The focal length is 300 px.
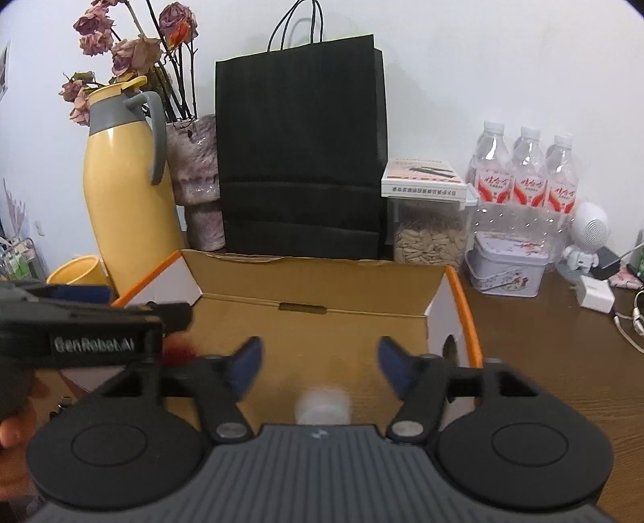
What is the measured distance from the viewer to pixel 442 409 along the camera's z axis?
0.064m

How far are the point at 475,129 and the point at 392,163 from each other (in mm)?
159

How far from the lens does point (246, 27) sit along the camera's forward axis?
1.314 feet

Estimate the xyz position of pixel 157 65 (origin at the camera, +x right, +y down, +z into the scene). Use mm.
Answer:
(-257, -322, 339)

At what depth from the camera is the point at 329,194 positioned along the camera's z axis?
40.2 centimetres

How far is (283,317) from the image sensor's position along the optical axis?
0.349m

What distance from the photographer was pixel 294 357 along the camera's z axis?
294 mm

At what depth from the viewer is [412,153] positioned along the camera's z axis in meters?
0.443

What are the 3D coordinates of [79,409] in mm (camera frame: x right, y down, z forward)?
(-58, 34, 49)

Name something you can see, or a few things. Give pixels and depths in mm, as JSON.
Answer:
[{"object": "seed jar", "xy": [428, 237], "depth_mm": 379}, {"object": "tin", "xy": [506, 265], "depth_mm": 341}, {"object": "black paper bag", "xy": [300, 149], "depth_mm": 388}, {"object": "box", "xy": [313, 282], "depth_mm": 349}]

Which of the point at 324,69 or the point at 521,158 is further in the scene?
the point at 521,158

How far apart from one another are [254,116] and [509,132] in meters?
0.394

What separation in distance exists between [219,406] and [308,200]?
37.7 centimetres

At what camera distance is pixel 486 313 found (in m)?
0.332

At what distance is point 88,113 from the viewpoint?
12.92 inches

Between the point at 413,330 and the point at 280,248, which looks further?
the point at 280,248

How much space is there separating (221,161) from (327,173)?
0.175 metres

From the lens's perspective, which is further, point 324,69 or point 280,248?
point 280,248
